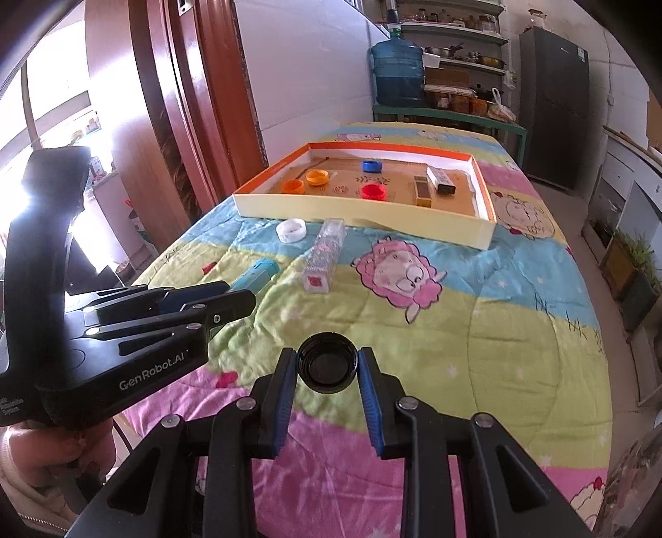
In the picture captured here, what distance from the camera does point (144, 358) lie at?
0.072 m

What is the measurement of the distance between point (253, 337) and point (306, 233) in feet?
0.420

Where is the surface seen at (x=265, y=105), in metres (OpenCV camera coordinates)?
(-0.123, -0.360, 0.391)

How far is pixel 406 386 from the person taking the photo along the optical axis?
0.457ft

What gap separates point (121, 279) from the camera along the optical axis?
1129 millimetres

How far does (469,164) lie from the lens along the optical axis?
0.335 m

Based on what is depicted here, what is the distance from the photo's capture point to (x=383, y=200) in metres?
0.283

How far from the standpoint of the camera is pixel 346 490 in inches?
3.99

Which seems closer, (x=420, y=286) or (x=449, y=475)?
(x=449, y=475)

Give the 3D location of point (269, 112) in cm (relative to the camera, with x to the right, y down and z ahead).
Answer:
(-11.7, -35.3, 40.8)

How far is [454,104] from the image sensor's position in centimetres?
91.7

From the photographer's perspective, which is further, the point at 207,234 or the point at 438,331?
the point at 207,234

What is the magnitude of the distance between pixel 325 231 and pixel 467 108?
1.306 metres

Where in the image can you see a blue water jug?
(396,70)

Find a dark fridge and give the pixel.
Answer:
[552,99]

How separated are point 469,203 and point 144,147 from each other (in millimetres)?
670

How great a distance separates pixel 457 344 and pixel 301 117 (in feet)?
1.950

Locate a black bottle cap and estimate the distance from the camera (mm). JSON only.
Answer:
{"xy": [328, 363], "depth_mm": 116}

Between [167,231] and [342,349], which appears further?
[167,231]

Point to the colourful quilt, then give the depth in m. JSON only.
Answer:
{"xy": [475, 289], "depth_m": 0.183}

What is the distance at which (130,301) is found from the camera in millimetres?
125
